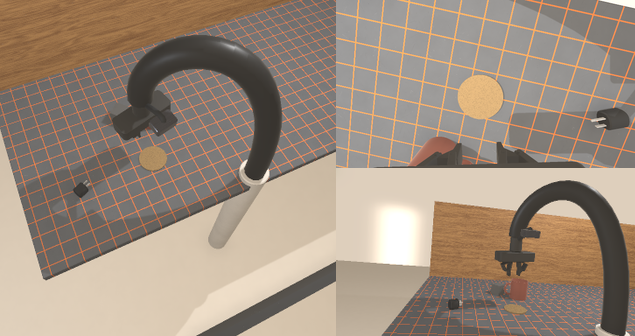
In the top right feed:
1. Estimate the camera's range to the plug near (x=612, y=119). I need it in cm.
25.0 cm
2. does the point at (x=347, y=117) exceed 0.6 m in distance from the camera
nope
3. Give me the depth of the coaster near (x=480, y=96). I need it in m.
0.283 m
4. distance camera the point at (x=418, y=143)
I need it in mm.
309 mm
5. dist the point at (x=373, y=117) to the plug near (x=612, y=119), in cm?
44.1 cm
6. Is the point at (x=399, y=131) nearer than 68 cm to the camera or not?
yep
